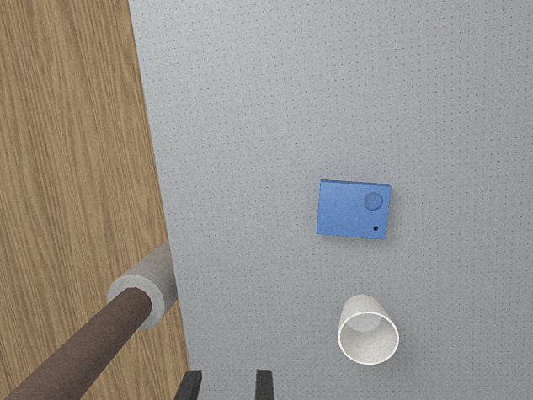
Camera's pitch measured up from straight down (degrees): 15
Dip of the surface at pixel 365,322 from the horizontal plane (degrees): 0
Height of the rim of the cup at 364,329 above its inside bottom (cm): 5.7
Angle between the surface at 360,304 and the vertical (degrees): 8
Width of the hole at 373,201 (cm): 2.4
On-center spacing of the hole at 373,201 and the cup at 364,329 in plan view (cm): 16.4
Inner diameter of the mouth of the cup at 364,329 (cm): 6.8
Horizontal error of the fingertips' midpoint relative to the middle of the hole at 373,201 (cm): 10.2
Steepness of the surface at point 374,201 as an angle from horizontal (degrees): 0
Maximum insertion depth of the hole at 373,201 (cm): 0.8
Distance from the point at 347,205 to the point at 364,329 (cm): 18.3
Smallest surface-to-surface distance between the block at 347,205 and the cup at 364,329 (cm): 8.3
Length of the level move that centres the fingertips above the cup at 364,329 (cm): 19.6
